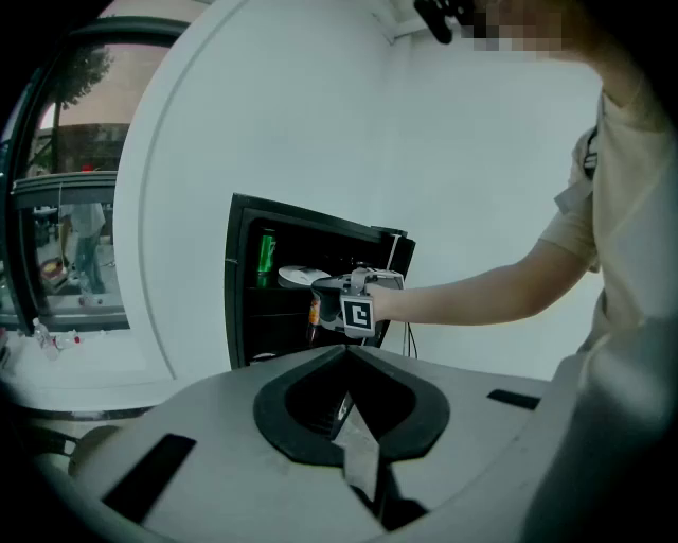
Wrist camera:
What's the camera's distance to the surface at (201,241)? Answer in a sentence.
I'd estimate 16.3 inches.
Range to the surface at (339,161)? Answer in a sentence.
Its depth is about 25.1 inches.
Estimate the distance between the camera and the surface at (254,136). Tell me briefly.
Roughly 15.8 inches from the viewpoint.
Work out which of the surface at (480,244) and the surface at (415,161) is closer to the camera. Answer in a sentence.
It looks like the surface at (480,244) is nearer.
